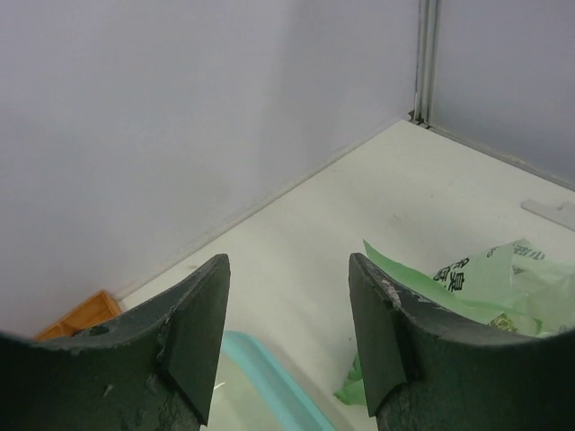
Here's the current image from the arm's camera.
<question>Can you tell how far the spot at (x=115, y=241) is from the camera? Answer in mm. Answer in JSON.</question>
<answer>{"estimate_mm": 628}</answer>
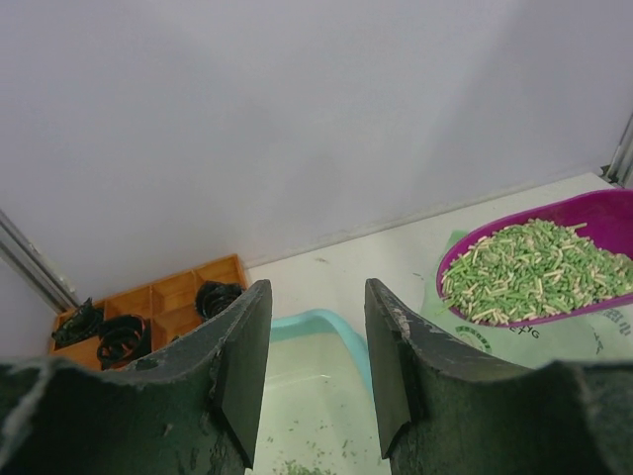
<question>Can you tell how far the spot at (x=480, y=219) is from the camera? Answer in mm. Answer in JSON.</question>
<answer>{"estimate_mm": 808}</answer>
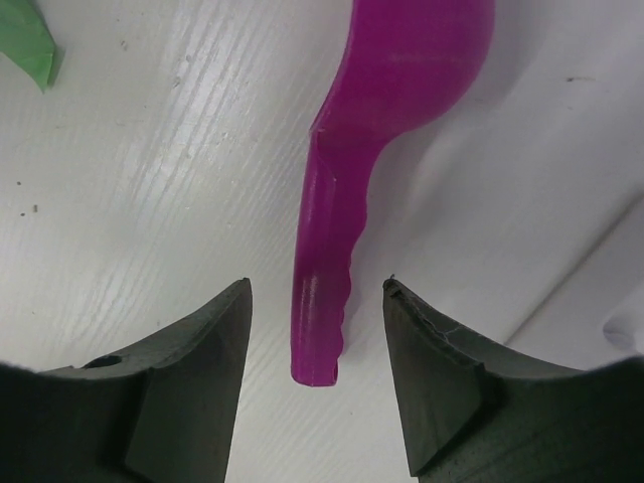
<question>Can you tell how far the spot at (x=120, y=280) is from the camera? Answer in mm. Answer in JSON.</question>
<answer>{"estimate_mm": 197}</answer>
